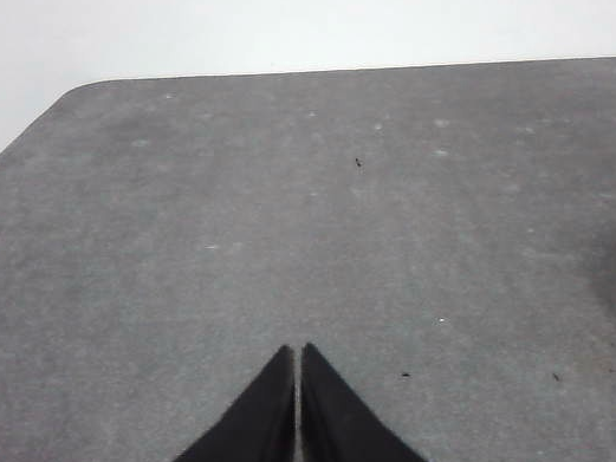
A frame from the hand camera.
From where the picture was taken, the point at (239,49) is about 26.7in away.
The actual distance between the point at (155,401) and the point at (296,99) is close to 16.9in.
The point at (216,357) and the point at (558,207) differ in depth, and the closer of them is the point at (216,357).
